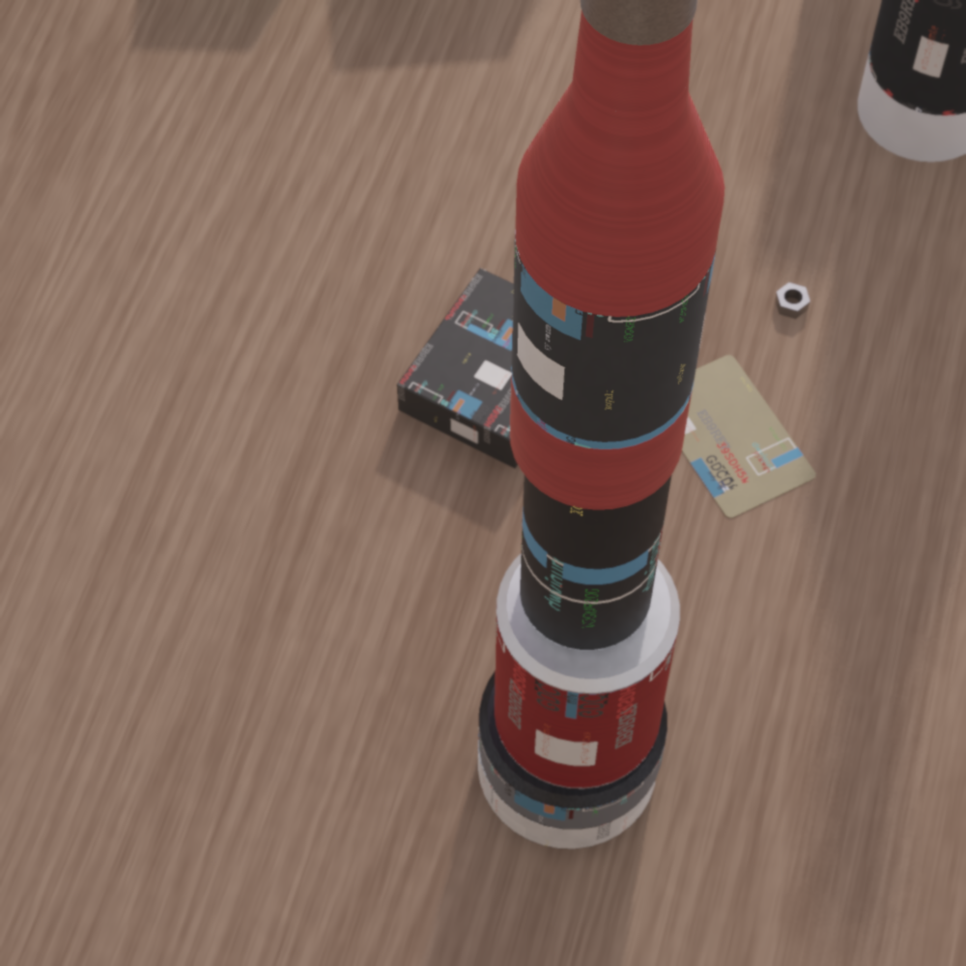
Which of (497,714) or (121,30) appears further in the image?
(121,30)

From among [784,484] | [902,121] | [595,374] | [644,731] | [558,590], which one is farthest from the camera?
[902,121]

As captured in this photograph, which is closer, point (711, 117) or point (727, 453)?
point (727, 453)

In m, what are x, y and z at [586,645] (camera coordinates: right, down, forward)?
(0.041, 0.064, 0.816)

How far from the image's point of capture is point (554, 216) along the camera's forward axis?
0.582 m

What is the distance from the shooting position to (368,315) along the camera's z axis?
112.3 cm

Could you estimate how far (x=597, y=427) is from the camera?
25.90 inches

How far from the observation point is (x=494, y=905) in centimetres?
95.9

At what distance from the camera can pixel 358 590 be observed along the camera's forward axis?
104.0 cm

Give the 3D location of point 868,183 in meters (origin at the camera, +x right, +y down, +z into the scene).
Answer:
(0.217, -0.169, 1.169)

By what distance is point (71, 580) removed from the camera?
1043mm

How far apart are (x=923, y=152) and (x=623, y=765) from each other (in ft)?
1.479

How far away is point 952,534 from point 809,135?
0.866 feet

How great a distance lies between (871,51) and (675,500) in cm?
28.7

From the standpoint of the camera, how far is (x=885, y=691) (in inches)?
39.90

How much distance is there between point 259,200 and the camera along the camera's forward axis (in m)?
1.162

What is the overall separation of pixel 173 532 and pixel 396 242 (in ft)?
0.697
